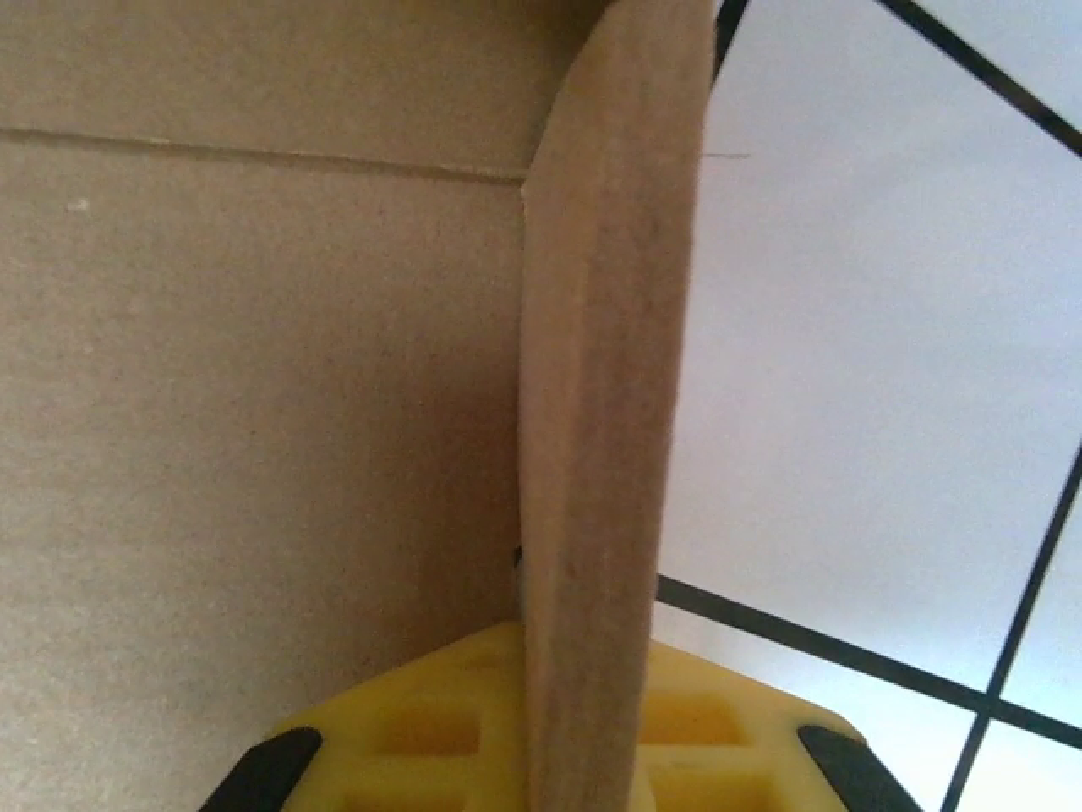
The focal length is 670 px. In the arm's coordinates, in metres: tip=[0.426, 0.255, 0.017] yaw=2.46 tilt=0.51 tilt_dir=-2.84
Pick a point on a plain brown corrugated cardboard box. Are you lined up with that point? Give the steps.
Plain brown corrugated cardboard box: pixel (267, 235)
Spot straight below the gripper: (547, 649)
Offset right in the picture ≈ -0.035 m
Offset up in the picture ≈ 0.056 m
Picture right, in the arm's axes = (cos(yaw), sin(yaw)) = (cos(2.46), sin(2.46)) = (-0.777, 0.630)
Picture up, in the arm's axes = (-sin(yaw), cos(yaw)) = (-0.630, -0.777)
Move = offset right · picture right + offset up · picture up = -0.035 · (-0.777, 0.630) + 0.056 · (-0.630, -0.777) = (-0.008, -0.066) m
Target = tip + move = (0.426, 0.255) + (-0.008, -0.066) = (0.418, 0.189) m
Length of the move = √((-0.008)² + (-0.066)²) = 0.066 m
Lined up (within 0.02 m)? 0.066 ≥ 0.02, so no
